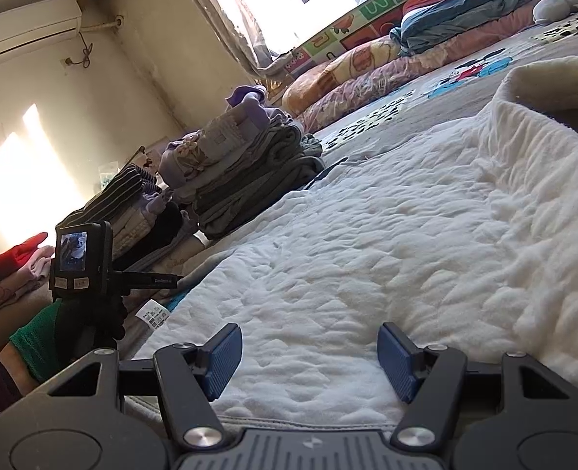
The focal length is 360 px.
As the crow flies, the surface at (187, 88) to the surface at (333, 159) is 197.3 cm.
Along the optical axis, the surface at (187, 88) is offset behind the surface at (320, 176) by 167.7 cm.
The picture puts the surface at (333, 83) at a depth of 137.7 cm.
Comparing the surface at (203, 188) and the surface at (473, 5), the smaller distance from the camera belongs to the surface at (203, 188).
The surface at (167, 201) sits 62.0 cm from the camera.
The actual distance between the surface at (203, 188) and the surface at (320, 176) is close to 21.9 cm.
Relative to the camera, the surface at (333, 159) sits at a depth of 61.1 cm.
